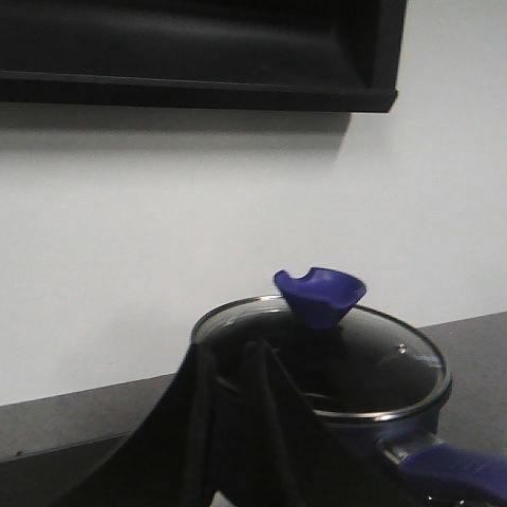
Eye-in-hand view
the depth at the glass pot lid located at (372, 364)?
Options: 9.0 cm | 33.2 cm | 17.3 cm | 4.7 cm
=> 33.2 cm
